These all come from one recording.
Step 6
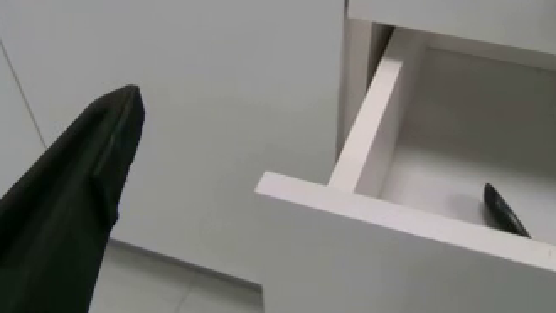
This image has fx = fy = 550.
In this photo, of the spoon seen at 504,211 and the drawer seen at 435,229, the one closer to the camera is the drawer.
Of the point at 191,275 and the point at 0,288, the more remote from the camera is the point at 191,275.
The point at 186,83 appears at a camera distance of 21.5 inches.
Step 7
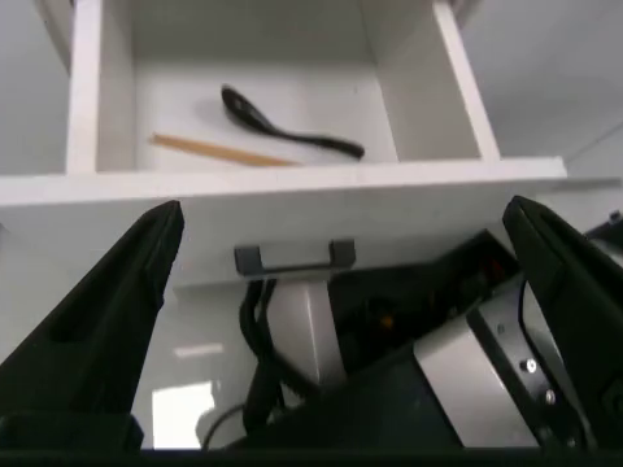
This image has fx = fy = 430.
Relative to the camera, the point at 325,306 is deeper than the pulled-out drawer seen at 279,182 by 12.3 inches.
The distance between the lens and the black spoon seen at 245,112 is 17.9 inches.
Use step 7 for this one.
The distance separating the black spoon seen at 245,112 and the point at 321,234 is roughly 7.2 inches.
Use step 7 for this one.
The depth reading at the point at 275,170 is 10.7 inches.
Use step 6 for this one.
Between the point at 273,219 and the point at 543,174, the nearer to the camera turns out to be the point at 273,219.
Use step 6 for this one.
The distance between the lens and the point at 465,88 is 24.5 inches.
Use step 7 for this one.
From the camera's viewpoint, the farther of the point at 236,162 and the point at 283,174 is the point at 236,162.
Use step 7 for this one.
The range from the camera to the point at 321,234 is 13.9 inches.
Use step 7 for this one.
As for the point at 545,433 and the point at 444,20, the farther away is the point at 444,20.
